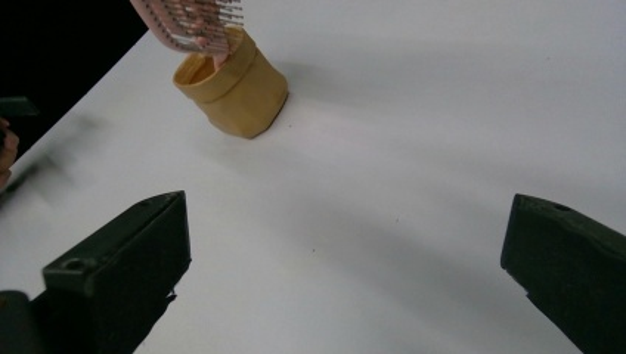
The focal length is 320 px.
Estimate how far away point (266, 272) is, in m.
0.233
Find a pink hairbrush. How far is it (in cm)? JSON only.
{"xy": [188, 22], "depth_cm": 19.7}
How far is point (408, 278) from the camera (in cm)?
19.1
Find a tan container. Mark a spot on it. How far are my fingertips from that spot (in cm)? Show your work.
Where the fingertips would meet: at (337, 201), depth ≈ 11.2 cm
Tan container: at (238, 93), depth ≈ 27.2 cm
Forward = object depth - fingertip depth = 27.2 - 11.2 = 16.0 cm
Right of the fingertips ≈ -7.1 cm
Down from the fingertips ≈ -8.0 cm
Straight-line distance = sqrt(forward^2 + right^2 + down^2) = sqrt(16.0^2 + (-7.1)^2 + (-8.0)^2) = 19.2 cm
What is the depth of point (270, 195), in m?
0.268
